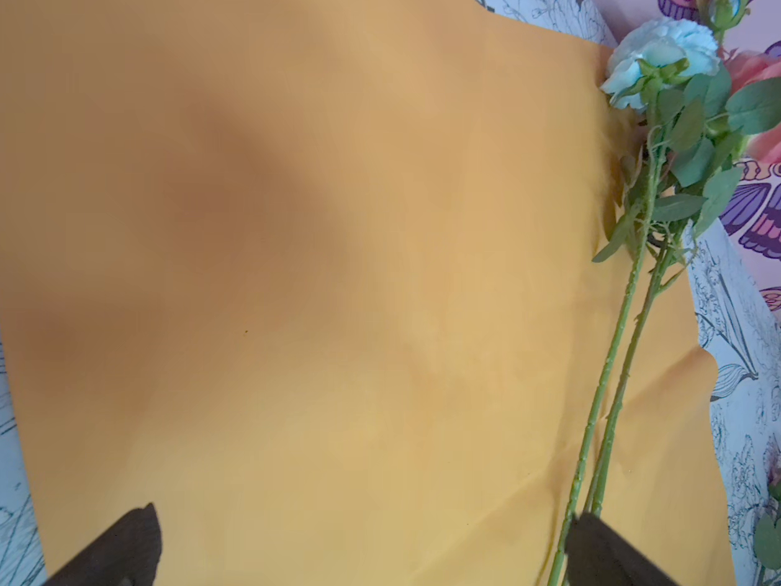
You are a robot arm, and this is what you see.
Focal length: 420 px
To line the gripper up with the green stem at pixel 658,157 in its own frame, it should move 25 centimeters right and 3 centimeters up.
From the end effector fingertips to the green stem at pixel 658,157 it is 38 centimeters.
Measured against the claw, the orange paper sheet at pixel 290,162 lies left.
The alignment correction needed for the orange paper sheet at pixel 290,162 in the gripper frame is 3 centimeters left and 5 centimeters up.
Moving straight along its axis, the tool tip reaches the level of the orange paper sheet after 13 centimeters.
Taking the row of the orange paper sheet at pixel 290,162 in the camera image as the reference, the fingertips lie below it.
